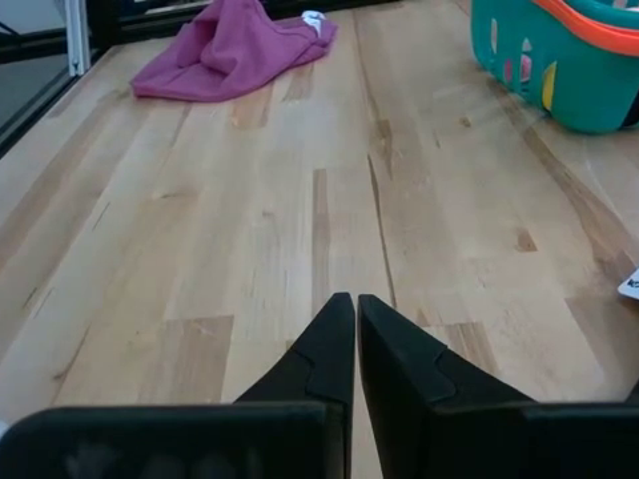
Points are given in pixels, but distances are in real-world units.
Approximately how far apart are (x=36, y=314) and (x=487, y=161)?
320 millimetres

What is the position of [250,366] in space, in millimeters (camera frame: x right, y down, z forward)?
(-35, 64, 219)

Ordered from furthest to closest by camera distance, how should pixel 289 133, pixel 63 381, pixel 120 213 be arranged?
pixel 289 133 > pixel 120 213 > pixel 63 381

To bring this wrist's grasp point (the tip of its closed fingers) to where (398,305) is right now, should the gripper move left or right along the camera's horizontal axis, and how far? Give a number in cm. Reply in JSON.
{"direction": "right", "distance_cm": 3.1}

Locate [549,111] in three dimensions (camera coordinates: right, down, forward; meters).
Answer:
(0.180, -0.101, 0.333)

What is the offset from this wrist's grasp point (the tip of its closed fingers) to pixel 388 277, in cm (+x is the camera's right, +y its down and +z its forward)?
(2.8, 0.4, 14.0)

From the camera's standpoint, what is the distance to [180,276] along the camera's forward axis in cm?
27.4

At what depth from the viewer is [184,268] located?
0.28 m

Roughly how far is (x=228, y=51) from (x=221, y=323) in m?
0.34

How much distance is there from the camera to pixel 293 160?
35.5 cm

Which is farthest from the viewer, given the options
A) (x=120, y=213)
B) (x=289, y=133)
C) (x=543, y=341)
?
(x=289, y=133)

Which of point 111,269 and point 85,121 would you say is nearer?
point 111,269

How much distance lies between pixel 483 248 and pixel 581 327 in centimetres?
6.8

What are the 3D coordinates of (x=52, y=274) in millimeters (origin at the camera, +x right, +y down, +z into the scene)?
(-180, 24, 292)

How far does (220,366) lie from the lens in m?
0.22

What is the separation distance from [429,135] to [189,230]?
0.668 ft

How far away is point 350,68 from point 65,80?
1.309ft

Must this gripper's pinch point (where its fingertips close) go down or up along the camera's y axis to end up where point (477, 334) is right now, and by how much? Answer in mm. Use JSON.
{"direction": "down", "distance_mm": 29}

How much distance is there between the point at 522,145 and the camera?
1.064 ft

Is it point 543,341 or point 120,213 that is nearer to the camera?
point 543,341

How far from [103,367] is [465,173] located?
0.26m

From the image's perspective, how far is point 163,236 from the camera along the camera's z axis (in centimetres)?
30.5

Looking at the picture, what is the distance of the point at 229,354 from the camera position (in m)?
0.23

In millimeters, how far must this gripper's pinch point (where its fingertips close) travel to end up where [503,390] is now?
50

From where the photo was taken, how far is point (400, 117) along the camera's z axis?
15.01 inches

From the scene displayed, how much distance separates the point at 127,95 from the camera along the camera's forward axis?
1.685ft
